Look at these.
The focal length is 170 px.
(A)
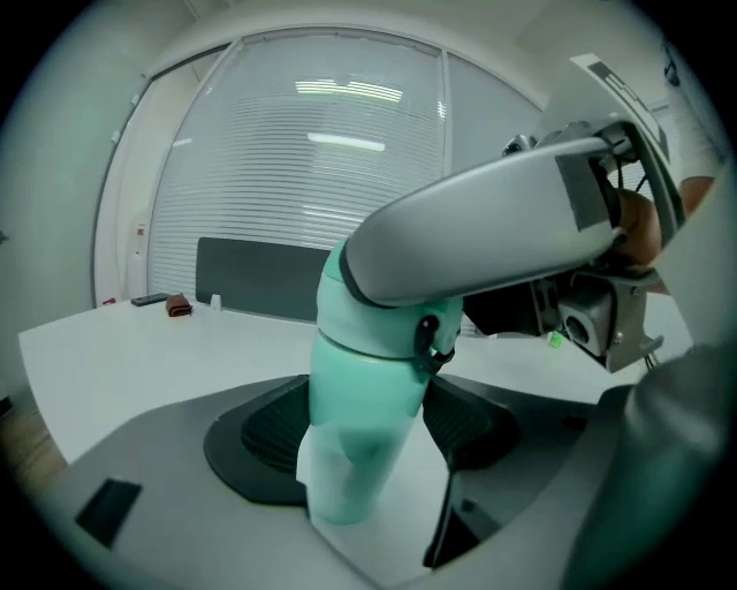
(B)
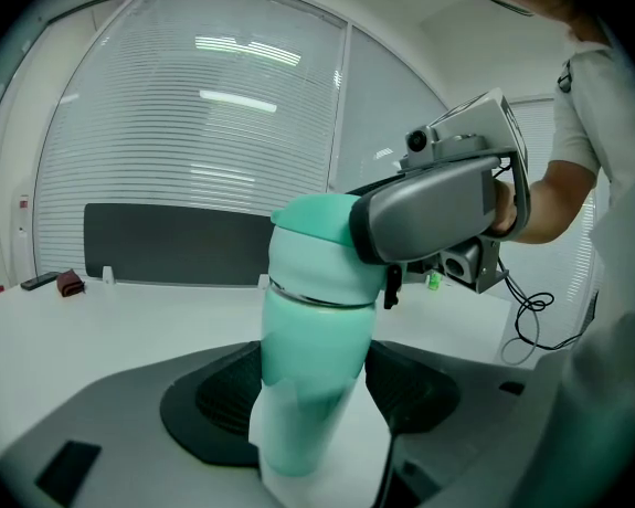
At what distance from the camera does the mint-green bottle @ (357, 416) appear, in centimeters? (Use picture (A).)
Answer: 6.7 centimeters, roughly.
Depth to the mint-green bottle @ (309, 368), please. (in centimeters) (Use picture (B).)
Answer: The depth is 6.5 centimeters.
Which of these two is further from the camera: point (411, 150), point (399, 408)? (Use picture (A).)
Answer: Point (411, 150) is deeper.
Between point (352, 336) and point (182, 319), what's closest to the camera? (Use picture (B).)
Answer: Point (352, 336) is closest.
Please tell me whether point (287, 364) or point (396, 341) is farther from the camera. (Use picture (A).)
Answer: Point (287, 364) is further away.
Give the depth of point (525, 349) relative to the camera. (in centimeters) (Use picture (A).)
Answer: The camera is 57.4 centimeters from point (525, 349).
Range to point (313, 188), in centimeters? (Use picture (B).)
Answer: The camera is 63.6 centimeters from point (313, 188).
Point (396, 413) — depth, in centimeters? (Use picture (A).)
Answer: It's roughly 6.8 centimeters from the lens.
